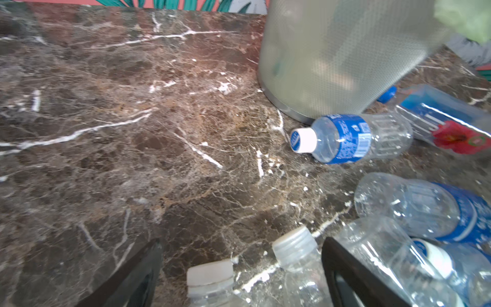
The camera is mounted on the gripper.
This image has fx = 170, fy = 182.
1. If someone looked at this image through the back of the sheet, on which side of the Pocari bottle located at (437, 211) would they see the pale ribbed bottle cap located at (297, 243), right or left?
right
2. Which side of the Pocari bottle located at (437, 211), left or right in the camera view, faces away from the white-capped bottle located at (305, 291)?
right
3. If you swept your eyes down from the top edge of the picture, which of the pale ribbed bottle cap located at (297, 243) or the white-capped bottle located at (305, 291) would you come to first?
the pale ribbed bottle cap
